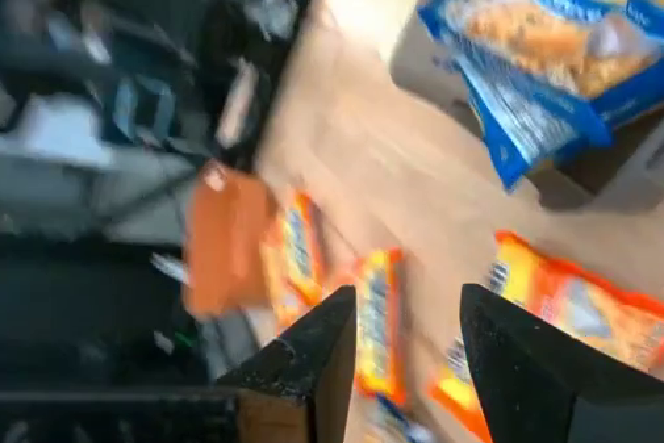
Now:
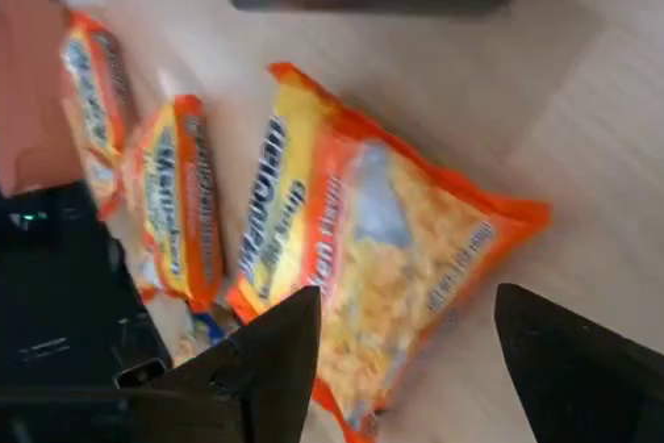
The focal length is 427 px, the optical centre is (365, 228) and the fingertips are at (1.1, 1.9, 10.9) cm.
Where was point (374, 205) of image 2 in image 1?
[580, 312]
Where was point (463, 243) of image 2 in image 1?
[649, 334]
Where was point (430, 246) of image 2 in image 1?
[625, 336]
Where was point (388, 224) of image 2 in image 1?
[592, 323]
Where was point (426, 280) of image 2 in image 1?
[626, 357]
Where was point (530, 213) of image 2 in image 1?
out of view
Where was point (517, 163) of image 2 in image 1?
out of view
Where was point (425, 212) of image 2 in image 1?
[617, 316]
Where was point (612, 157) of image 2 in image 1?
out of view
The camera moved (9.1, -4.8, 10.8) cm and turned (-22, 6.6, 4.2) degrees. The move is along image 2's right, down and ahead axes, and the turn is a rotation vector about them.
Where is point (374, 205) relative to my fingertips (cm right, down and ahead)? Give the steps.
In image 1: (580, 312)
Lens distortion: small
Corrected for the turn = (580, 312) rotated by (22, -6.6, -4.2) degrees = (521, 132)
Shift in x = 521 − 374 = 147 px
Pixels from centre = 521 − 365 = 156 px
Depth = (focal length × move right − pixels from centre × move ahead) ÷ shift = (427 × 9.1 − 156 × 10.8) ÷ 147 = (3885.7 − 1684.8) ÷ 147 = 2200.9 ÷ 147 = 15.0 cm
Right of the camera = (x − centre x) × depth ÷ focal length = (374 − 365) × 15.0 ÷ 427 = 0.3 cm
Down from the camera = (y − centre y) × depth ÷ focal length = (205 − 228) × 15.0 ÷ 427 = -0.8 cm
From the fingertips = (right, down, depth) − fingertips = (0.3, -0.8, 15.0) − (1.1, 1.9, 10.9) = (-0.8, -2.7, 4.1) cm
Between the fingers? no
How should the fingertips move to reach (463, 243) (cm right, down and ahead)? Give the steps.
In image 1: (649, 334)
Lens distortion: small
Corrected for the turn = (649, 334) rotated by (22, -6.6, -4.2) degrees = (581, 148)
Shift in x = 581 − 463 = 118 px
Pixels from centre = 581 − 365 = 216 px
Depth = (focal length × move right − pixels from centre × move ahead) ÷ shift = (427 × 9.1 − 216 × 10.8) ÷ 118 = (3885.7 − 2332.8) ÷ 118 = 1552.9 ÷ 118 = 13.2 cm
Right of the camera = (x − centre x) × depth ÷ focal length = (463 − 365) × 13.2 ÷ 427 = 3.0 cm
Down from the camera = (y − centre y) × depth ÷ focal length = (243 − 228) × 13.2 ÷ 427 = 0.5 cm
From the fingertips = (right, down, depth) − fingertips = (3.0, 0.5, 13.2) − (1.1, 1.9, 10.9) = (1.9, -1.4, 2.3) cm
Between the fingers? no
